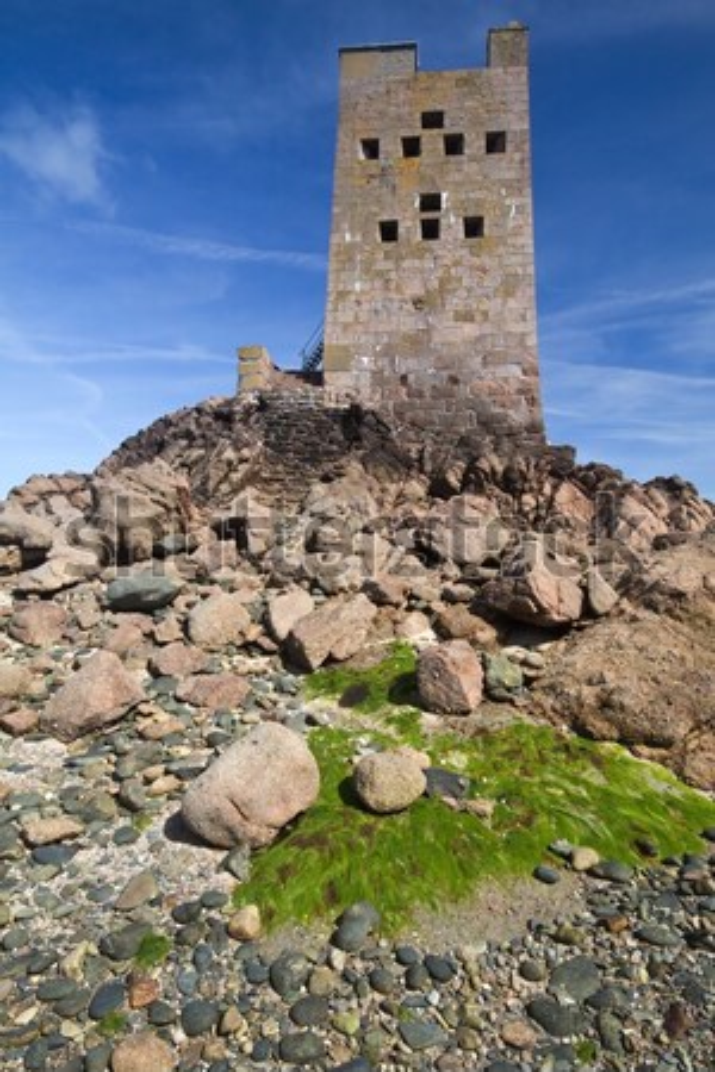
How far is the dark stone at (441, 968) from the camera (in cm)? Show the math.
Edges: (425, 968), (455, 968)
True size ~ 21.3 cm
Apparent size = 455 - 425 = 30 px
Focal length ~ 620 px
Distance = focal length * true size / apparent size = 620 * 21.3 / 30 = 440.2 cm
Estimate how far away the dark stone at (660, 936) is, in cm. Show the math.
Edges: (636, 930), (679, 940)
True size ~ 33.6 cm
Apparent size = sqrt((679 - 636)**2 + (940 - 930)**2) = 44 px
Distance = focal length * true size / apparent size = 620 * 33.6 / 44 = 473.5 cm
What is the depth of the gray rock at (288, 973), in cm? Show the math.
Edges: (286, 954), (286, 999)
True size ~ 31.7 cm
Apparent size = 999 - 954 = 45 px
Distance = focal length * true size / apparent size = 620 * 31.7 / 45 = 436.8 cm
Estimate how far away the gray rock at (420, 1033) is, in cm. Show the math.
Edges: (400, 1036), (446, 1033)
True size ~ 29.5 cm
Apparent size = sqrt((446 - 400)**2 + (1036 - 1033)**2) = 46 px
Distance = focal length * true size / apparent size = 620 * 29.5 / 46 = 397.6 cm
